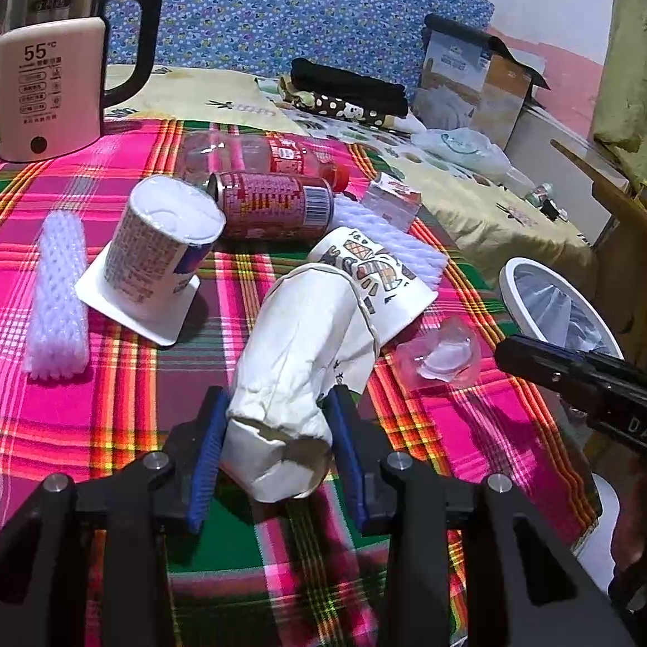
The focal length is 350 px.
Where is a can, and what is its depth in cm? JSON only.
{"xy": [260, 205], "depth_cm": 21.8}
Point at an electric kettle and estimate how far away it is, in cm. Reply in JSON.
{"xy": [50, 95], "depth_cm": 24.4}
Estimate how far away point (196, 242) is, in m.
0.140
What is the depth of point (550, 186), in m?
0.957
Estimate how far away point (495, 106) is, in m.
0.970
